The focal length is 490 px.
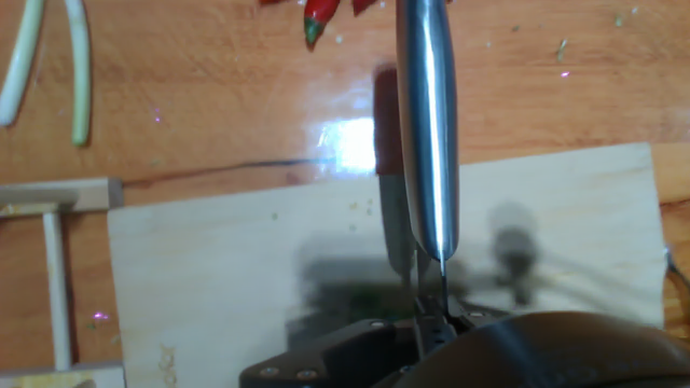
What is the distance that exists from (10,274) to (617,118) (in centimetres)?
40.0

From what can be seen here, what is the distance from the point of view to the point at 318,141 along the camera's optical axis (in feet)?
1.03

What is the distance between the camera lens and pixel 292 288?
11.59 inches

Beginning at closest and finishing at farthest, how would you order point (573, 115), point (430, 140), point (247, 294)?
point (430, 140) < point (247, 294) < point (573, 115)

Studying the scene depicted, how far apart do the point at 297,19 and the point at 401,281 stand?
179mm

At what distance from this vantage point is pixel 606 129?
31.6 centimetres

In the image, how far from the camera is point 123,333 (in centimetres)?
29.4

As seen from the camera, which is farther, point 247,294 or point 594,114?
point 594,114

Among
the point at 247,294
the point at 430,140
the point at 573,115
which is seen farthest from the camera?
the point at 573,115

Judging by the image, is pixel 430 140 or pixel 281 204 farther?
pixel 281 204

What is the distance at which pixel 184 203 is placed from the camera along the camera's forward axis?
29.5 centimetres

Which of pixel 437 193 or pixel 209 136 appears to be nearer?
pixel 437 193

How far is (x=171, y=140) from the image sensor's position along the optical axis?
0.31m

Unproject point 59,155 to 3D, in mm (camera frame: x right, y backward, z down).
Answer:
(-186, -311, -26)

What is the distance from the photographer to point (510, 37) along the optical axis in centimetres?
31.7

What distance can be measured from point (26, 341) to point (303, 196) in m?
0.20

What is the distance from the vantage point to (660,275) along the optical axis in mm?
299

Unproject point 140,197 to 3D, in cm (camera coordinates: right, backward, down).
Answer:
(-13.4, -31.1, 0.1)

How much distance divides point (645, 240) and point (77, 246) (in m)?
0.35

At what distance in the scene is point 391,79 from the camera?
1.034ft

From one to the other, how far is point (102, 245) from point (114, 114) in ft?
0.27

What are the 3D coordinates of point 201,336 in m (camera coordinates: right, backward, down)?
(-0.091, -0.294, 0.085)

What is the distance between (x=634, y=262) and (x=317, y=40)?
0.789 ft
